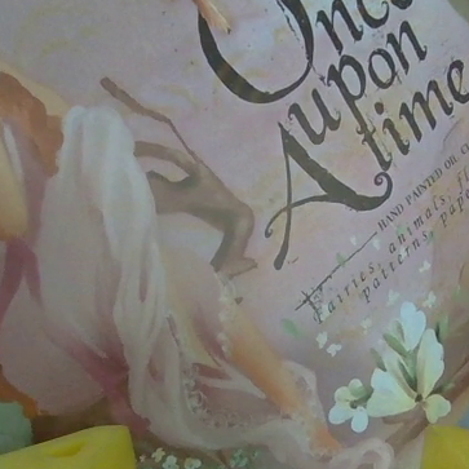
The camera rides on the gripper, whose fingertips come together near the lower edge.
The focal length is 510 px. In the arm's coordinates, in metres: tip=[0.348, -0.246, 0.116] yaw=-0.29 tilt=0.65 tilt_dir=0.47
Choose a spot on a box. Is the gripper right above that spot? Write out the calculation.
Box: at (239, 212)
Going straight down, the gripper lands at: (242, 430)
Error right in the picture ≈ -0.002 m
Error up in the picture ≈ 0.045 m
Picture right, in the arm's axes = (cos(yaw), sin(yaw)) = (cos(-0.29), sin(-0.29)) = (0.958, -0.286)
Picture up, in the arm's axes = (-sin(yaw), cos(yaw)) = (0.286, 0.958)
Move = error right * picture right + error up * picture up = -0.002 * (0.958, -0.286) + 0.045 * (0.286, 0.958) = (0.011, 0.044) m
Target = tip + move = (0.348, -0.246) + (0.011, 0.044) = (0.359, -0.202) m
Length of the move = sqrt(0.011^2 + 0.044^2) = 0.045 m
Lined up (within 0.02 m)? 0.045 >= 0.02, so no
